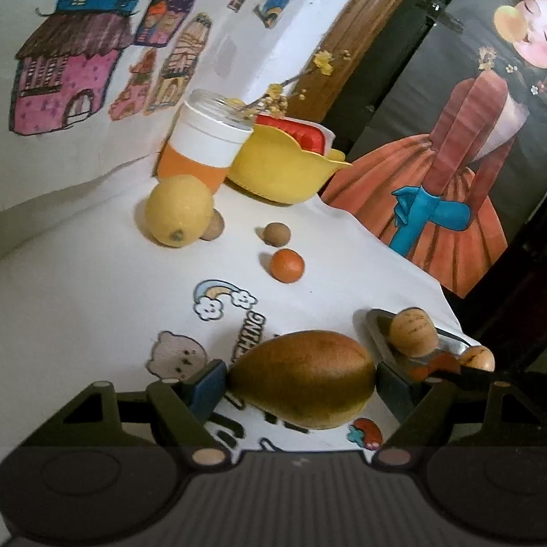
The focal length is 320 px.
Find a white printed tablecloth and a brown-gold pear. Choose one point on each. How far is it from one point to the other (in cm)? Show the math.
White printed tablecloth: pixel (85, 313), depth ≈ 14.7 cm
Brown-gold pear: pixel (304, 378), depth ≈ 13.3 cm
Offset in the image plane ≈ 12.5 cm
Depth offset = 14.7 − 13.3 = 1.4 cm
Distance = √(offset in the image plane² + depth offset²) = √(12.5² + 1.4²) = 12.6 cm
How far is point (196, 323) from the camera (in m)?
0.193
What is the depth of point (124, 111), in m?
0.175
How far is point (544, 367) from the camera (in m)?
0.679
